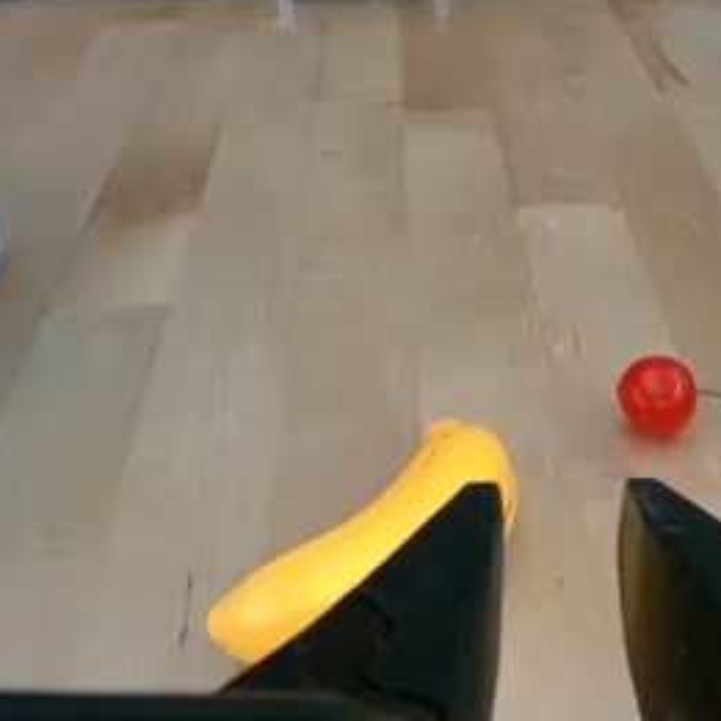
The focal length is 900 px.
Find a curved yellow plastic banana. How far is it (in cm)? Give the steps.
Location: (294, 589)
Edge pixels: (212, 611), (506, 459)
Size in pixels = sqrt((506 - 212)**2 + (611 - 459)**2) = 331 px
Real size ~ 8.6 cm
Distance = focal length * real size / size in pixels = 900 * 8.6 / 331 = 23.4 cm
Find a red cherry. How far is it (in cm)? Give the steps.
Location: (656, 388)
Edge pixels: (657, 357), (657, 437)
Size in pixels = 437 - 357 = 80 px
Real size ~ 2.5 cm
Distance = focal length * real size / size in pixels = 900 * 2.5 / 80 = 28.1 cm
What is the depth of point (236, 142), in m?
0.448
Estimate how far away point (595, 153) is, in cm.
43.8
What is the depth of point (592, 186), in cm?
41.4
